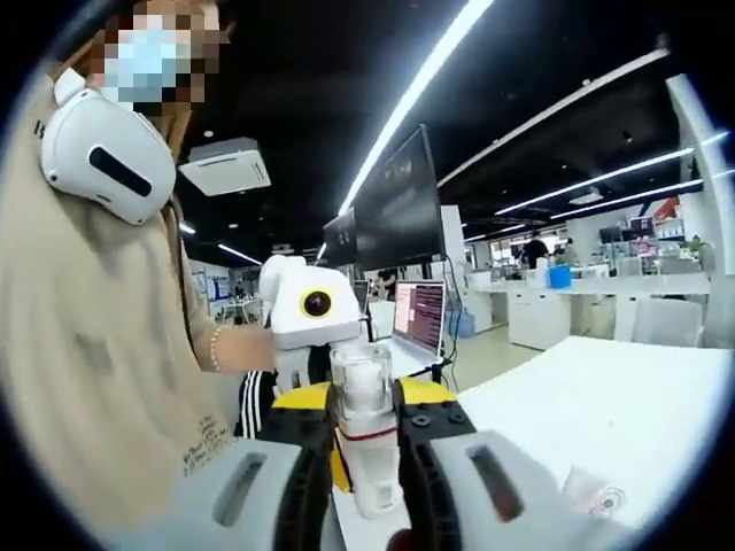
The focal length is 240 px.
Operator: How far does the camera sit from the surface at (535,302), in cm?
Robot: approx. 223.7 cm
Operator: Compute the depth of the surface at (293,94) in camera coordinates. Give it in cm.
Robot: approx. 160.0 cm
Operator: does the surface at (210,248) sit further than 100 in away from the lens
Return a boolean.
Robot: true
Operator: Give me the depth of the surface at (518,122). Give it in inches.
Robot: approx. 77.2 in
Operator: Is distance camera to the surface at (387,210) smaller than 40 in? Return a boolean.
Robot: true
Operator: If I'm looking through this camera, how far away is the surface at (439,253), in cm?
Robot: approx. 52.2 cm
